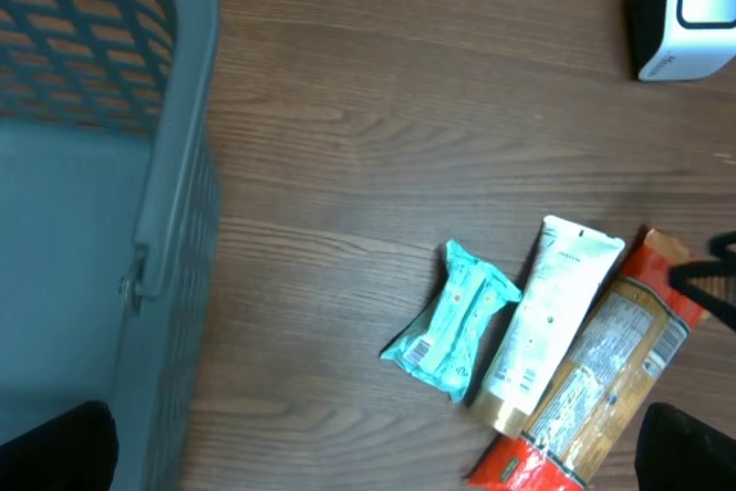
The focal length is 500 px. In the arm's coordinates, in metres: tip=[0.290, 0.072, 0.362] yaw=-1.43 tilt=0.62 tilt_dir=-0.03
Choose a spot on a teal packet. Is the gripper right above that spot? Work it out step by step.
Teal packet: at (433, 349)
Spot straight below the gripper: (321, 349)
Offset right in the image ≈ 0.098 m
Offset up in the image ≈ 0.001 m
Image right, in the arm's axes = (cos(yaw), sin(yaw)) = (cos(-1.43), sin(-1.43)) = (0.140, -0.990)
Image up, in the arm's axes = (-sin(yaw), cos(yaw)) = (0.990, 0.140)
Move = offset right · image right + offset up · image up = 0.098 · (0.140, -0.990) + 0.001 · (0.990, 0.140) = (0.015, -0.097) m
New position = tip + move = (0.290, 0.072) + (0.015, -0.097) = (0.305, -0.025) m
Length of the move = √(0.015² + (-0.097)²) = 0.098 m
Lined up (within 0.02 m)? 0.098 ≥ 0.02, so no
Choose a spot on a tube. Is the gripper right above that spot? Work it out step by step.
Tube: at (579, 251)
Spot straight below the gripper: (321, 349)
Offset right in the image ≈ 0.236 m
Offset up in the image ≈ 0.092 m
Image right, in the arm's axes = (cos(yaw), sin(yaw)) = (cos(-1.43), sin(-1.43)) = (0.140, -0.990)
Image up, in the arm's axes = (-sin(yaw), cos(yaw)) = (0.990, 0.140)
Move = offset right · image right + offset up · image up = 0.236 · (0.140, -0.990) + 0.092 · (0.990, 0.140) = (0.124, -0.221) m
New position = tip + move = (0.290, 0.072) + (0.124, -0.221) = (0.414, -0.149) m
Length of the move = √(0.124² + (-0.221)²) = 0.253 m
Lined up (within 0.02 m)? 0.253 ≥ 0.02, so no
